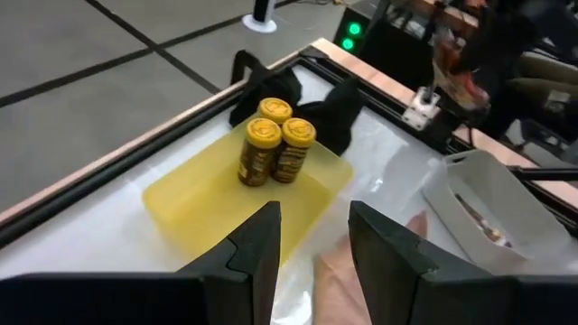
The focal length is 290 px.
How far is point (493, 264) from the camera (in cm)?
45.6
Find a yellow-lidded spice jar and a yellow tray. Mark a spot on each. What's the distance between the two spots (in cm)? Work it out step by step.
Yellow-lidded spice jar: at (264, 130), depth ≈ 40.1 cm
Yellow tray: at (200, 202), depth ≈ 43.3 cm
Offset across the image ≈ 14.2 cm
Depth offset = 43.3 - 40.1 = 3.2 cm
Total distance = √(offset across the image² + depth offset²) = √(14.2² + 3.2²) = 14.6 cm
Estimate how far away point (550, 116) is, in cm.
153.8
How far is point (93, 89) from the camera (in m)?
1.637
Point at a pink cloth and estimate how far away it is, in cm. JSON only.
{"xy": [340, 308], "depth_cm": 36.2}
